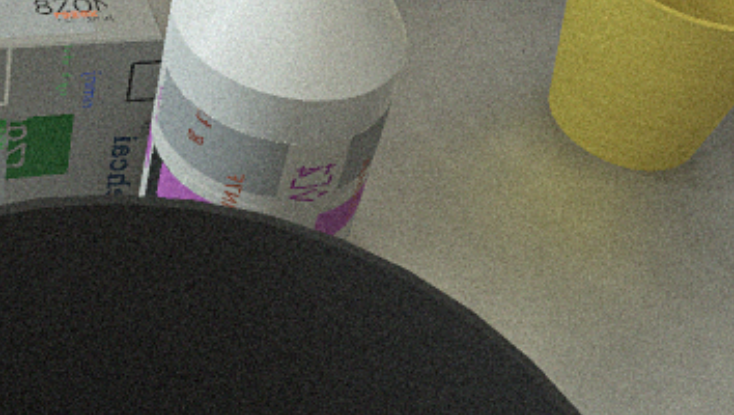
Query: Please determine how far apart point [538, 403] and the bottle at [283, 52] are.
Result: I'd say 11.6 cm.
Query: camera to the bottle at [283, 52] distance pls
Result: It's about 37.4 cm away.
Query: how far away is point [450, 285] from the camera in this shot
Result: Approximately 49.5 cm.
